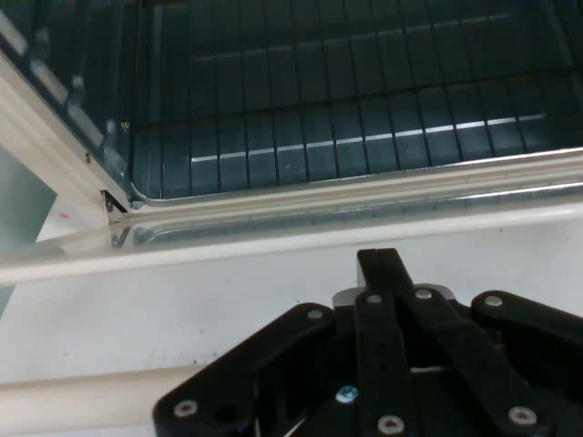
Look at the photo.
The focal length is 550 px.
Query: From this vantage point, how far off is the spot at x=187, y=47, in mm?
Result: The camera is 494 mm from the spot at x=187, y=47.
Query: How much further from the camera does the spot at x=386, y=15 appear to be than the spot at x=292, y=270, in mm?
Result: It's 69 mm farther away.
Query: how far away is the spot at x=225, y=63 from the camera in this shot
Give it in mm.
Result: It's about 482 mm away.
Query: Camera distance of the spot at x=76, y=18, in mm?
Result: Roughly 373 mm.
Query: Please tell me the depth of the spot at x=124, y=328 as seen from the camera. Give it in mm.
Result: 410 mm.
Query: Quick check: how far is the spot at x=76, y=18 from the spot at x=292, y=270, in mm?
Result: That's roughly 230 mm.
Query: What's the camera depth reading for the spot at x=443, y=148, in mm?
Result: The camera is 422 mm from the spot at x=443, y=148.
